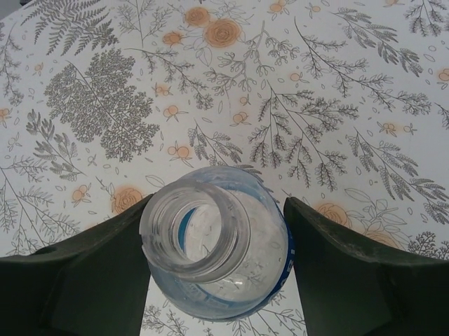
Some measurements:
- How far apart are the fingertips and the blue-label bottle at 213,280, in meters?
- 0.060m
